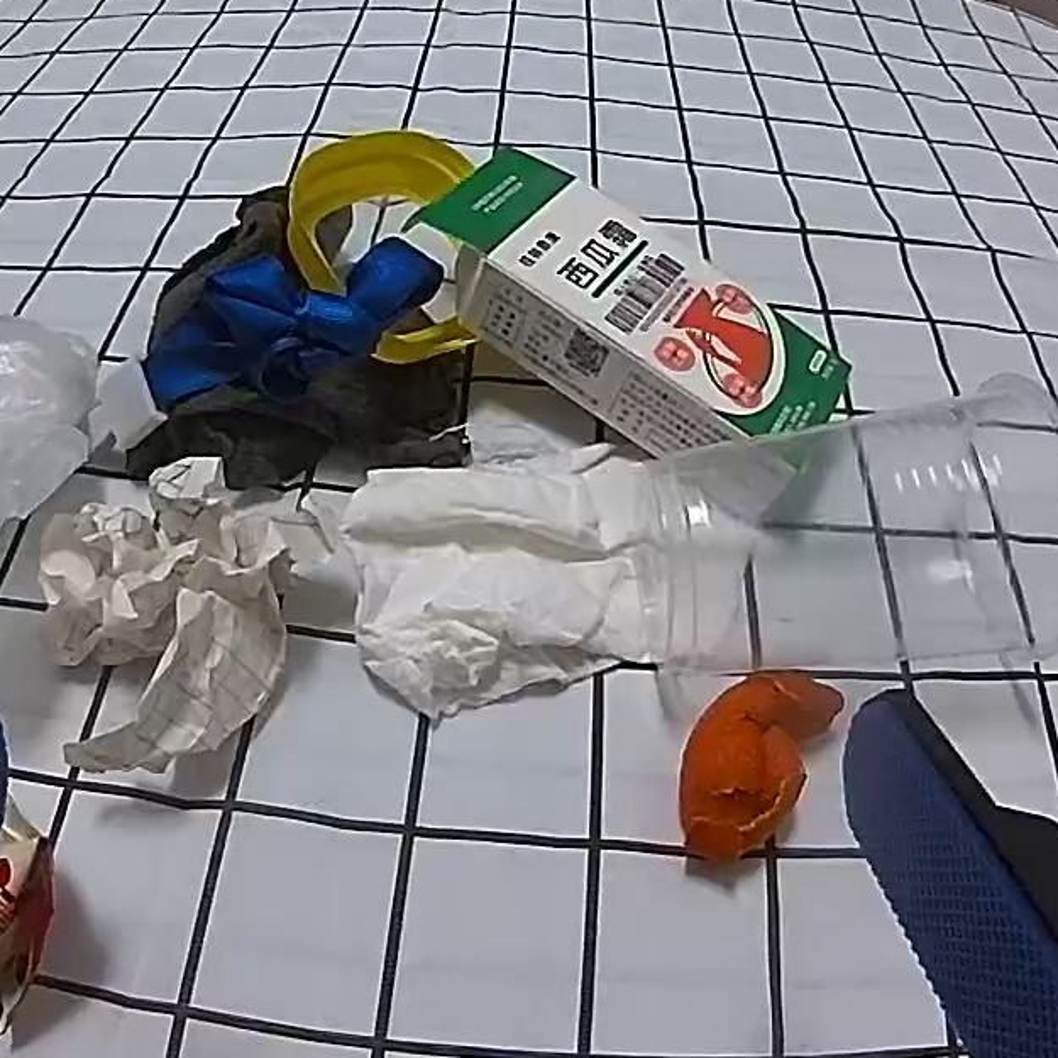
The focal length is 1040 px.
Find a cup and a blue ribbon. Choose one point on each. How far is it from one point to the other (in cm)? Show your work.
Cup: pixel (801, 579), depth: about 25.3 cm
Blue ribbon: pixel (264, 334), depth: about 25.6 cm
Gap in the image plane: about 14.9 cm
Depth gap = 25.6 - 25.3 = 0.3 cm
Total distance = sqrt(gap in the image plane^2 + depth gap^2) = sqrt(14.9^2 + 0.3^2) = 14.9 cm
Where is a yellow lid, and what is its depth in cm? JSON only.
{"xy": [378, 166], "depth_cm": 30.3}
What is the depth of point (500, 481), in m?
0.252
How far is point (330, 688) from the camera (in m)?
0.234
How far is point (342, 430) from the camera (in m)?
0.279
